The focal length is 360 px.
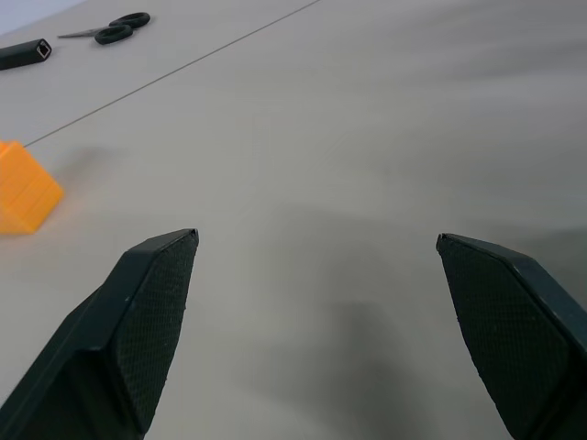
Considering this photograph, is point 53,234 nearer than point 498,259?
No

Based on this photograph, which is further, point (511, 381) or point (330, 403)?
point (330, 403)

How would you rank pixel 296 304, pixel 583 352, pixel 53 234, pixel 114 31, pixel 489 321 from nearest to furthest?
pixel 583 352, pixel 489 321, pixel 296 304, pixel 53 234, pixel 114 31

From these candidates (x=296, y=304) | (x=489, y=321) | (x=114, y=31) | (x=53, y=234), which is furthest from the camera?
(x=114, y=31)

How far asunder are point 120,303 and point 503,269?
73 mm

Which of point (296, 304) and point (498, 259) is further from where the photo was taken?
point (296, 304)

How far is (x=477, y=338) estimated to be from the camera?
0.08 metres

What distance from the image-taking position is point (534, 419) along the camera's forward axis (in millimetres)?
62

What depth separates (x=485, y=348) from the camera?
3.07 inches

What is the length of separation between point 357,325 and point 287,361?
0.03 metres

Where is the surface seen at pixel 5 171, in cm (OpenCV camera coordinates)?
(-14.6, -2.5, 18.2)

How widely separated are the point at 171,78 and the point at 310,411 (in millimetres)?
296

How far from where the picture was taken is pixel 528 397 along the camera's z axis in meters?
0.06

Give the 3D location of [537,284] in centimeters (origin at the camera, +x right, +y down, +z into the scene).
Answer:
(4.6, 1.2, 6.8)

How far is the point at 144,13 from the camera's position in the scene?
1.579ft

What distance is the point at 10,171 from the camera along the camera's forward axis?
18.4 centimetres

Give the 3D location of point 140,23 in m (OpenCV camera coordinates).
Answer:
(-0.197, -0.256, 0.462)

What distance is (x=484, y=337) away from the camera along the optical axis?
79 mm

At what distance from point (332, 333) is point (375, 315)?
15 millimetres

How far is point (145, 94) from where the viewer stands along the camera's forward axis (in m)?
0.30

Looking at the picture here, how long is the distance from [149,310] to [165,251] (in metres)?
0.01

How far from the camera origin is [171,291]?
0.08m
